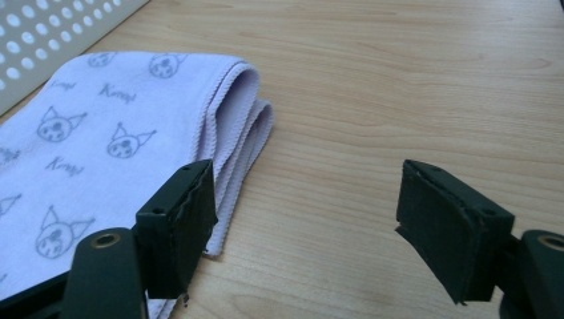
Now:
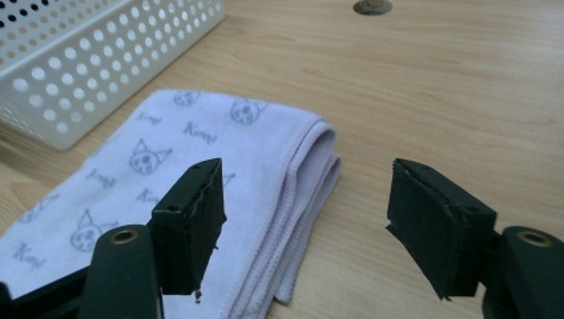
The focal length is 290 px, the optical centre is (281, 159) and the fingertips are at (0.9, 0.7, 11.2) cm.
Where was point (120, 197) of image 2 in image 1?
[26, 168]
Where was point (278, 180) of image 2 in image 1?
[196, 125]
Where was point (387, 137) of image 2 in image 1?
[324, 86]
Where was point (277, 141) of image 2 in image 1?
[197, 89]
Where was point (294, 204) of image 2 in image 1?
[217, 151]
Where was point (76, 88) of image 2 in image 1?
out of view
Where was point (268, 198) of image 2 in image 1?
[187, 147]
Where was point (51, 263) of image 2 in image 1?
out of view
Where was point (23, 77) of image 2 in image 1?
out of view
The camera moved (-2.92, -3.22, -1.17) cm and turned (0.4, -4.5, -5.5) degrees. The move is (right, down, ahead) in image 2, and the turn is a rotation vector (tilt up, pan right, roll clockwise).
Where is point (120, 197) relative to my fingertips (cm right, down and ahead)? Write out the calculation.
Same point in image 1: (26, 168)
Lens distortion: small
Corrected for the turn = (26, 168) rotated by (-0.4, 4.5, 5.5) degrees = (64, 147)
Shift in x = 64 - 120 = -56 px
Pixels from centre = 64 - 281 = -217 px
Depth = (focal length * move right - pixels from centre * move ahead) / shift = (290 * (-2.92) - (-217) * (-1.17)) / (-56) = (-846.8 - 253.89) / (-56) = -1100.69 / (-56) = 19.7 cm
Right of the camera = (x - centre x) * depth / focal length = (120 - 281) * 19.7 / 290 = -10.9 cm
Down from the camera = (y - centre y) * depth / focal length = (197 - 159) * 19.7 / 290 = 2.6 cm
From the fingertips = (right, down, depth) - fingertips = (-10.9, 2.6, 19.7) - (0.9, 0.7, 11.2) = (-11.8, 1.9, 8.5) cm
Between the fingers? no
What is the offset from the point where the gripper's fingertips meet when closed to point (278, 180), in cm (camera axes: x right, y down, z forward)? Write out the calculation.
Same point in image 1: (196, 125)
Lens distortion: small
Corrected for the turn = (196, 125) rotated by (-0.4, 4.5, 5.5) degrees = (224, 121)
Shift in y = 121 - 180 = -59 px
Pixels from centre = 121 - 159 = -38 px
Depth = (focal length * move down - pixels from centre * move ahead) / shift = (290 * (-3.22) - (-38) * (-1.17)) / (-59) = (-933.8 - 44.46) / (-59) = -978.26 / (-59) = 16.6 cm
Right of the camera = (x - centre x) * depth / focal length = (278 - 281) * 16.6 / 290 = -0.2 cm
Down from the camera = (y - centre y) * depth / focal length = (180 - 159) * 16.6 / 290 = 1.2 cm
From the fingertips = (right, down, depth) - fingertips = (-0.2, 1.2, 16.6) - (0.9, 0.7, 11.2) = (-1.1, 0.5, 5.4) cm
Between the fingers? no
